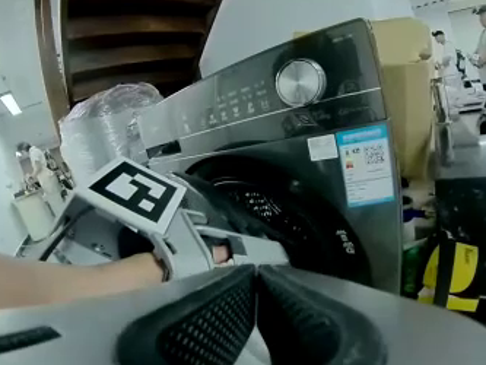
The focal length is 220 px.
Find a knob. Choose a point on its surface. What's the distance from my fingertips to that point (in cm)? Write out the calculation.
Where the fingertips would meet: pixel (247, 256), depth ~ 10.7 cm
Knob: pixel (301, 79), depth ~ 27.8 cm
Forward = object depth - fingertip depth = 27.8 - 10.7 = 17.1 cm
Right of the fingertips ~ 6.0 cm
Down from the fingertips ~ -15.0 cm
Straight-line distance = sqrt(forward**2 + right**2 + down**2) = sqrt(17.1**2 + 6.0**2 + (-15.0)**2) = 23.5 cm
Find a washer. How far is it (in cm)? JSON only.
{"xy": [288, 129], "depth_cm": 32.0}
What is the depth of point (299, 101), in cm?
28.7
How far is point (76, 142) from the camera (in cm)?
87.0
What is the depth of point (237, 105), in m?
0.352
